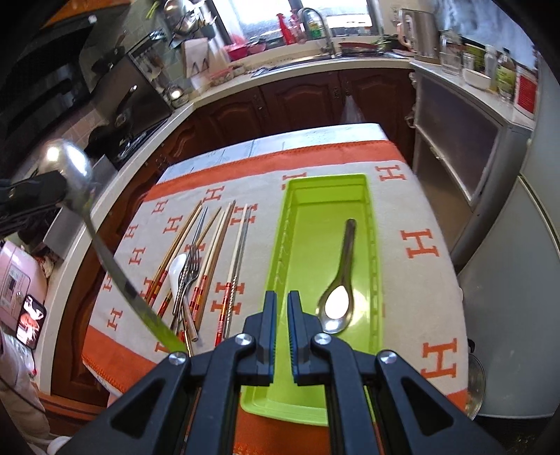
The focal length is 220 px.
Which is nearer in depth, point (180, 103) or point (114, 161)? point (114, 161)
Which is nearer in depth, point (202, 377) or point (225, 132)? point (202, 377)
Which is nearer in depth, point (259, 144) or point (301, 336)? point (301, 336)
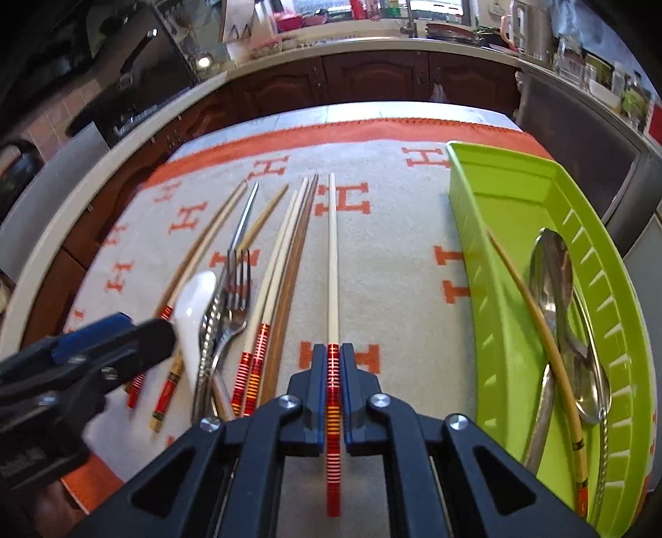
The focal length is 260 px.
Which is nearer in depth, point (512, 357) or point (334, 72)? point (512, 357)
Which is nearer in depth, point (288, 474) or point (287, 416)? point (287, 416)
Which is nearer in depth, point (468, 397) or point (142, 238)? point (468, 397)
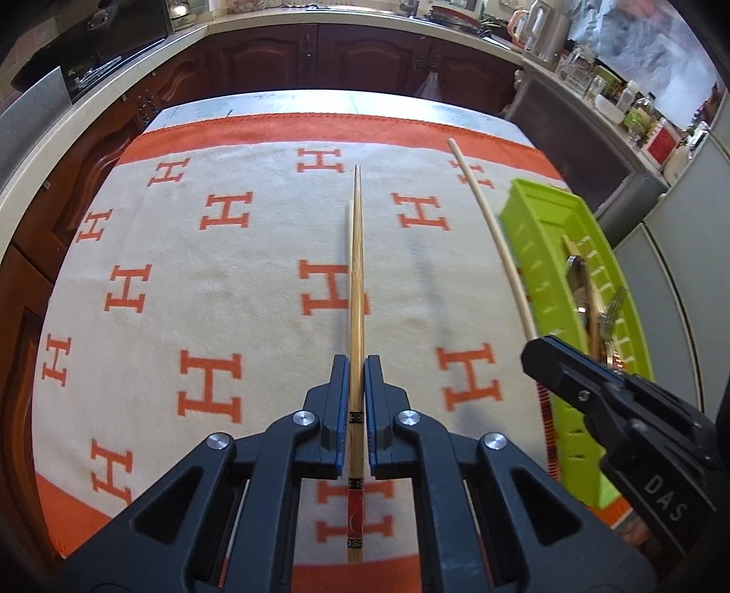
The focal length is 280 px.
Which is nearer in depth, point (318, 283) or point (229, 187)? point (318, 283)
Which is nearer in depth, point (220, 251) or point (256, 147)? point (220, 251)
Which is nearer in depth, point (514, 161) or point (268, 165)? point (268, 165)
